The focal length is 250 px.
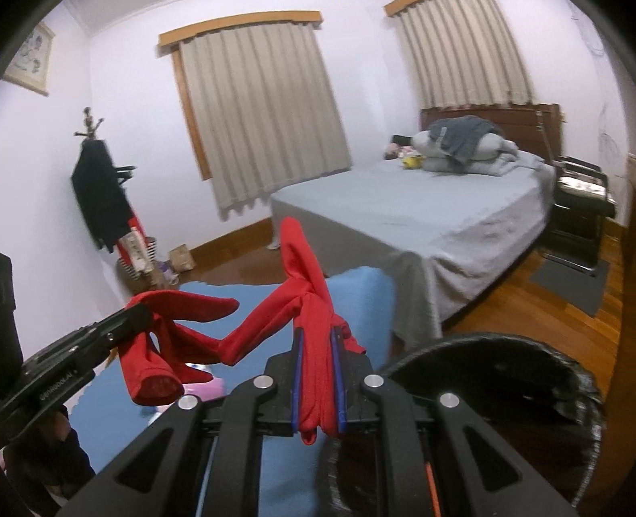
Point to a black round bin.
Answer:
[517,383]

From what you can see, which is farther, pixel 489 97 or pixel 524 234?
pixel 489 97

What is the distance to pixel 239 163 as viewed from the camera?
7.510 feet

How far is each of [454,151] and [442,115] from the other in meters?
1.453

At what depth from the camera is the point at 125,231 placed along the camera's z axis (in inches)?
49.69

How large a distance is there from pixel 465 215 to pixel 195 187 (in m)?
2.365

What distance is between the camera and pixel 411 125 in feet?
9.095

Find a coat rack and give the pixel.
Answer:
(102, 197)

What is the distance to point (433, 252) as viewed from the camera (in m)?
0.680

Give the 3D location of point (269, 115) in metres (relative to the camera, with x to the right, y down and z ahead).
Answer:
(-0.505, -1.496, 2.244)

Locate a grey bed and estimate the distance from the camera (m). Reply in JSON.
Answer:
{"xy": [417, 209], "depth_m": 0.939}

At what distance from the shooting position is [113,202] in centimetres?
114.2

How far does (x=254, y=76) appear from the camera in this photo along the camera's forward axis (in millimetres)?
2014

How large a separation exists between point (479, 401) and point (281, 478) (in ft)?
0.987

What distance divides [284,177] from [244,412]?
105.21 inches

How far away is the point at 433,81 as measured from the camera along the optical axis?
206.3 cm

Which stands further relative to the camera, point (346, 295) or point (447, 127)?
point (447, 127)

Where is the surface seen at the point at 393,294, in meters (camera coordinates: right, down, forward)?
(0.174, 0.082, 0.549)

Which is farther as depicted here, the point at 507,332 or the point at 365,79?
the point at 365,79

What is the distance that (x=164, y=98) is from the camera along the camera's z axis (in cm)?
173.9
